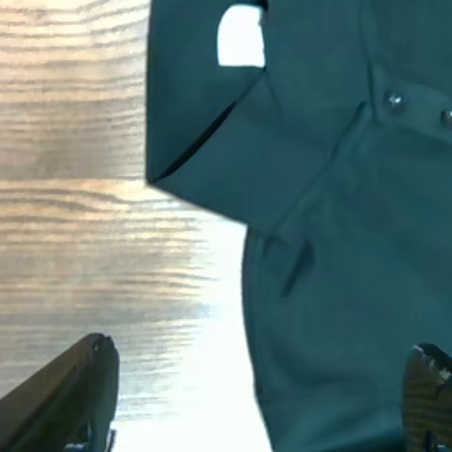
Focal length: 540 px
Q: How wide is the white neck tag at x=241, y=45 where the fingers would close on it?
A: 2 cm
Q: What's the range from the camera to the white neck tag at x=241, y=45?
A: 28 cm
